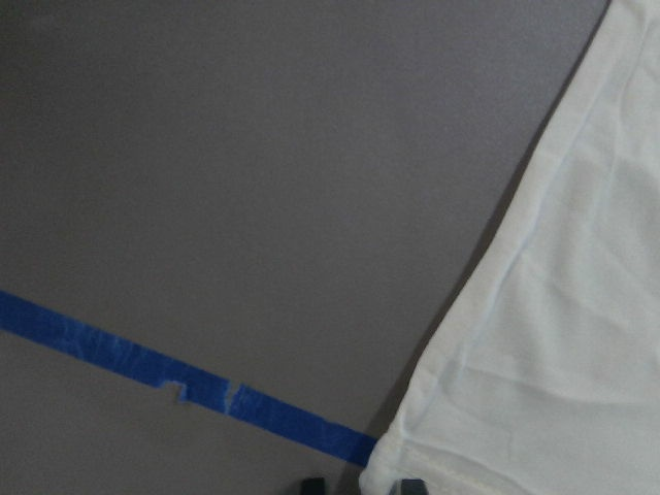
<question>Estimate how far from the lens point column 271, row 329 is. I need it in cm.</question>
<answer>About 14.9 cm.</answer>
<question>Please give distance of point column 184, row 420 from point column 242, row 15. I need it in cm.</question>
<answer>About 12.3 cm.</answer>
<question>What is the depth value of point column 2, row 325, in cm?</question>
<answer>About 13.6 cm.</answer>
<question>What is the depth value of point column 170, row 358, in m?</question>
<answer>About 0.144 m.</answer>
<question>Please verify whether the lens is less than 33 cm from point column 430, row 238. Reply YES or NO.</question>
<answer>YES.</answer>
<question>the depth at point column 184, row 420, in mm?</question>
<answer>About 145 mm.</answer>
